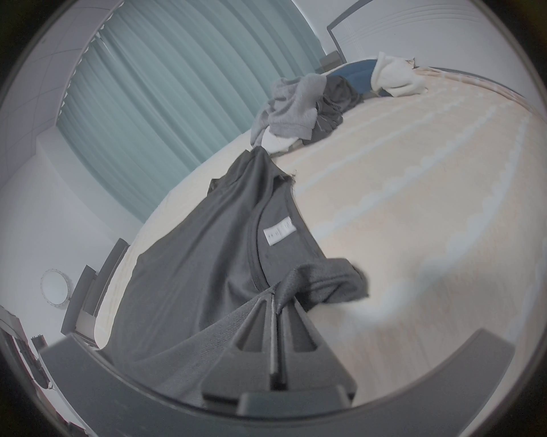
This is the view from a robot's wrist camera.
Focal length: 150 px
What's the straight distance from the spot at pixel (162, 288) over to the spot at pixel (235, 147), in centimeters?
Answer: Close to 69.1 centimeters.
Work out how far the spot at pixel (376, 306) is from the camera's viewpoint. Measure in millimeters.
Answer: Looks like 70 millimeters.
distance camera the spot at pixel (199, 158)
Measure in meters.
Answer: Around 1.451 meters.
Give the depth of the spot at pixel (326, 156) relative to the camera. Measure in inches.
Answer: Somewhere near 8.0 inches.
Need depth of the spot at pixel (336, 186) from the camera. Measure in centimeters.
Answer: Somewhere near 15.5 centimeters.
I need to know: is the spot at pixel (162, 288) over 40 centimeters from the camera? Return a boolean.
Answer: false
